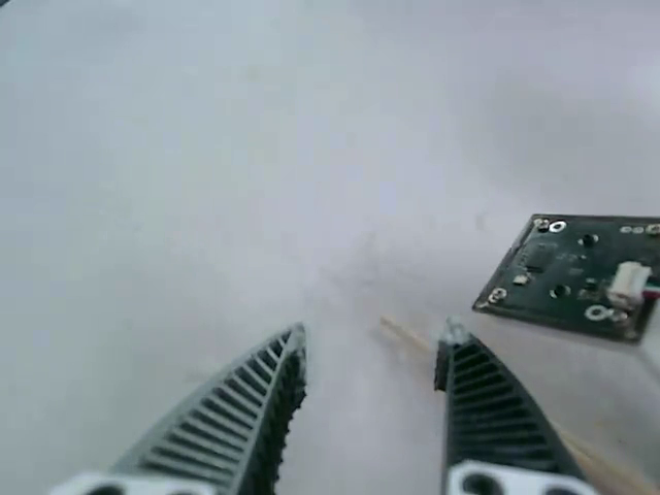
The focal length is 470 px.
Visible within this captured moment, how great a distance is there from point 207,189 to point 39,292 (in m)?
0.099

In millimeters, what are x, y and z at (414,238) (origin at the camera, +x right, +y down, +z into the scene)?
(47, -2, 234)

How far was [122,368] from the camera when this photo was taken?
214mm

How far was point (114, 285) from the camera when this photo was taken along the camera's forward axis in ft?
0.773

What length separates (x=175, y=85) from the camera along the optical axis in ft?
1.015

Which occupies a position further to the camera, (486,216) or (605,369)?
(486,216)

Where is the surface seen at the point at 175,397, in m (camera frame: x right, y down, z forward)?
(-0.063, 0.067, 0.204)

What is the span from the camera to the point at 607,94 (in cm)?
27.1

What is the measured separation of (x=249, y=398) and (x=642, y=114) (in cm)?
27.3

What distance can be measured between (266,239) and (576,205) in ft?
0.516

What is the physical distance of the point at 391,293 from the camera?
22.0cm

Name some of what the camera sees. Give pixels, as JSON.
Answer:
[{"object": "small circuit board", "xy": [571, 273]}]

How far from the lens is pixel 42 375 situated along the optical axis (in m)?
0.215

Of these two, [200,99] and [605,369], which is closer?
[605,369]

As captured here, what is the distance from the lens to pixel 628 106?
0.868 ft

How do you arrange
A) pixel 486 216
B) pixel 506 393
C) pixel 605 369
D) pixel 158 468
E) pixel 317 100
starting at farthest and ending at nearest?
pixel 317 100 > pixel 486 216 > pixel 605 369 > pixel 506 393 > pixel 158 468

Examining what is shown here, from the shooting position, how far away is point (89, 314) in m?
0.229

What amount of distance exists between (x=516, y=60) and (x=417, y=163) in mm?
103
